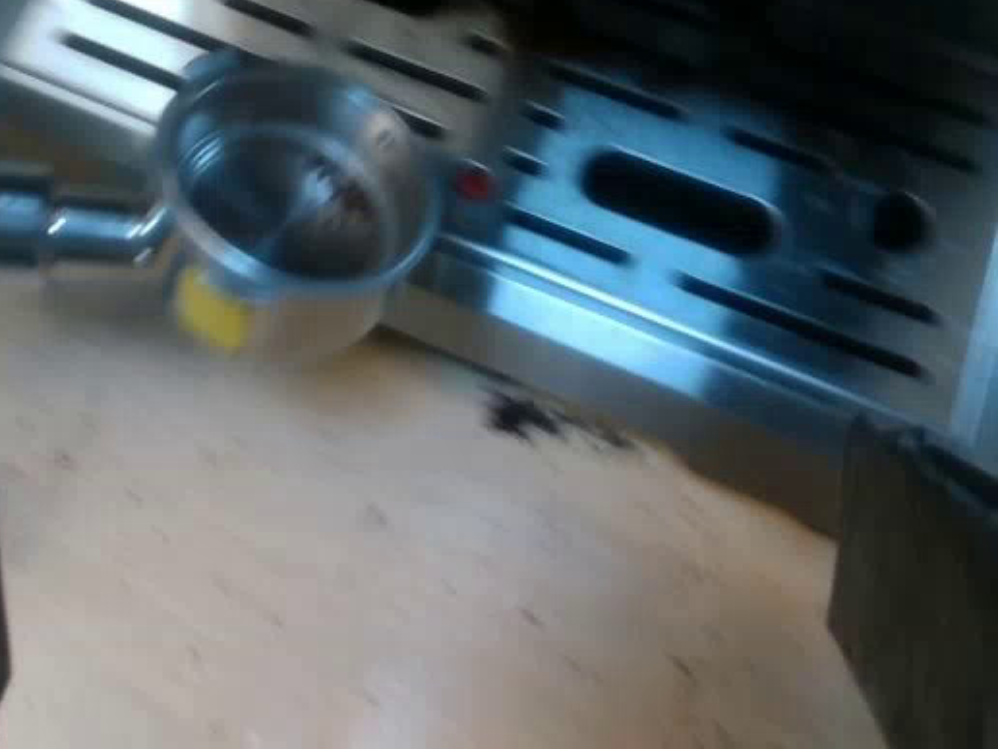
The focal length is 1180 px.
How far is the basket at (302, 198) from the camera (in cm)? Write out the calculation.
Physical size ≈ 7.9 cm
Edges: (297, 64), (297, 359)
Apparent size = 359 - 64 = 295 px
Depth = focal length · physical size / apparent size = 1180 · 7.9 / 295 = 31.6 cm
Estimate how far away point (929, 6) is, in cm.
34.2
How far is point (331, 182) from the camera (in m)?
0.31
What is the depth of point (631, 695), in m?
0.34
